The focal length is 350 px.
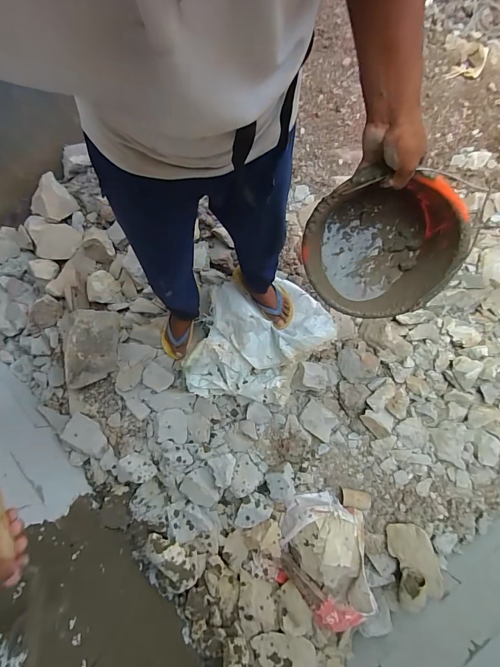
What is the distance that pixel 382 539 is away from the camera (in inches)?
47.51

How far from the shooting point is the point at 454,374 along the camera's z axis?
4.100 feet

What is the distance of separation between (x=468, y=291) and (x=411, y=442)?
615 mm

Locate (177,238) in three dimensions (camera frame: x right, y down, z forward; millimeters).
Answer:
(-163, -211, 776)

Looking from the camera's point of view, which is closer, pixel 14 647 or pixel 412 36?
pixel 412 36

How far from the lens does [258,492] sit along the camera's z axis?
121.6 cm

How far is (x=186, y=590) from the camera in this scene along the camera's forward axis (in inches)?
45.61

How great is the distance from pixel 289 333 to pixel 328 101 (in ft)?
3.299

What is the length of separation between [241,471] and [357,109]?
1.503 meters

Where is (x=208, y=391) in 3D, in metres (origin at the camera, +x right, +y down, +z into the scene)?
(-0.152, 0.211, 1.273)

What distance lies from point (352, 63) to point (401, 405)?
1404 millimetres

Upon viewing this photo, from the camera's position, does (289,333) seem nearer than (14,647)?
No

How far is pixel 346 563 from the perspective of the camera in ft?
3.535

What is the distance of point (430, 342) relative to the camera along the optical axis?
51.81 inches

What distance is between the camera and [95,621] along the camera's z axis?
81.0 centimetres

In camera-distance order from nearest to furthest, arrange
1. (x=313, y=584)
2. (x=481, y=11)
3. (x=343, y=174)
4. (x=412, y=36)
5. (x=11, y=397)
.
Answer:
(x=412, y=36) → (x=313, y=584) → (x=11, y=397) → (x=343, y=174) → (x=481, y=11)

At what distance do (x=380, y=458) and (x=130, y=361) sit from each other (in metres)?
0.974

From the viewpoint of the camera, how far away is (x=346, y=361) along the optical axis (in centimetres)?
131.6

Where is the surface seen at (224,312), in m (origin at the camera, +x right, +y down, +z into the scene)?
(-0.091, -0.073, 1.220)

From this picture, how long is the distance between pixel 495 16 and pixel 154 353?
2.143 m

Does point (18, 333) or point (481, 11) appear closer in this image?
point (18, 333)

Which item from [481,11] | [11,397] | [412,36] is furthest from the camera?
[481,11]

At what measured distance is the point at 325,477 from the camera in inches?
50.65
